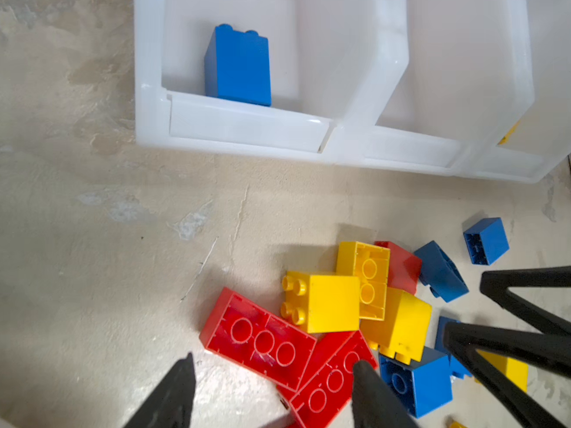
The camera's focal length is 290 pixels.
If the red lego seen at x=246, y=334 and the blue lego seen at x=487, y=242 were both pushed rightward across the camera's view, which of the red lego seen at x=246, y=334 or the blue lego seen at x=487, y=242 would be in the lead? the blue lego
Sorting the blue lego seen at x=487, y=242 and the red lego seen at x=246, y=334 by pixel x in descending order, which comes first, the blue lego seen at x=487, y=242 or the red lego seen at x=246, y=334? the blue lego
Turn the image a quarter turn counterclockwise. Which of the blue lego seen at x=487, y=242 or the red lego seen at x=246, y=334 would then be further left? the blue lego
With two side-by-side cameras at this spot, which would have the bigger pixel offset between views: the red lego seen at x=246, y=334 or the blue lego seen at x=487, y=242? the red lego
Were the two exactly the same model, which would appear bigger in this gripper's view, the blue lego seen at x=487, y=242 or the yellow brick seen at x=322, y=296? the yellow brick
